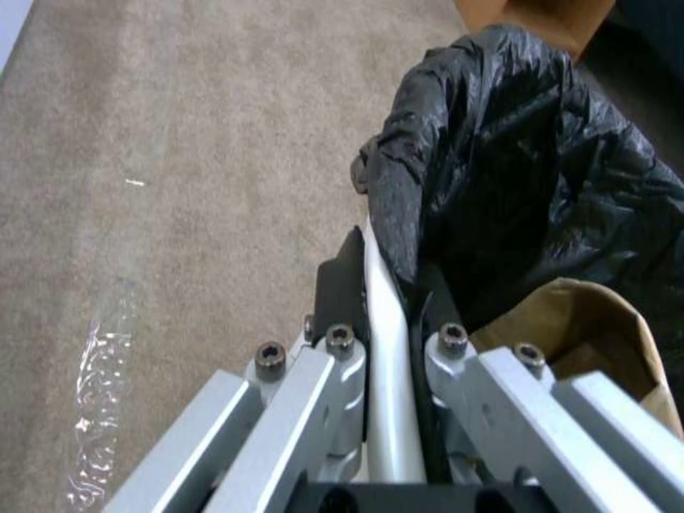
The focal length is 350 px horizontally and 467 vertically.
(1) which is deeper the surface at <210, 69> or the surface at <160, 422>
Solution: the surface at <210, 69>
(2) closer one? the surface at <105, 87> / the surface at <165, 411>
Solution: the surface at <165, 411>
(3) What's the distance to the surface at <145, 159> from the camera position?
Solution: 0.553m
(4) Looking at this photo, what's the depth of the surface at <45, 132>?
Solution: 0.521m
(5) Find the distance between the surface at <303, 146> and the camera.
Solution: 0.671m
